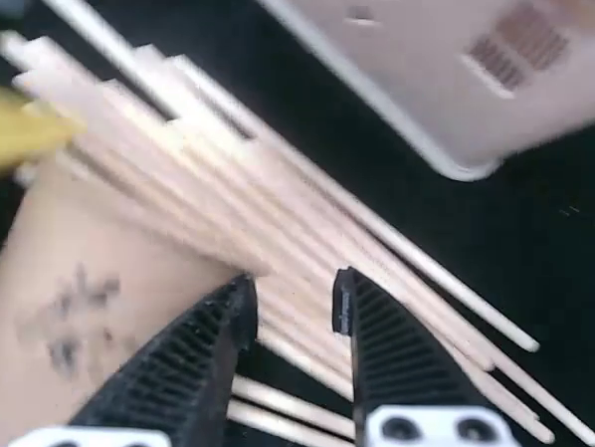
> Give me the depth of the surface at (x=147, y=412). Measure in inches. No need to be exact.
I'd say 3 in.
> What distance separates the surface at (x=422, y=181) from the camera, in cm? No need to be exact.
The camera is 20 cm from the surface at (x=422, y=181).
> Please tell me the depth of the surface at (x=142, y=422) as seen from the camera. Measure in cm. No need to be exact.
8 cm from the camera.
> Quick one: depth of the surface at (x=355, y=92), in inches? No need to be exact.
8 in or so.
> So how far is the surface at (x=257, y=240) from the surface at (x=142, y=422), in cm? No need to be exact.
Roughly 10 cm in a straight line.
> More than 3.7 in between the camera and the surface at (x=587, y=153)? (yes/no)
yes
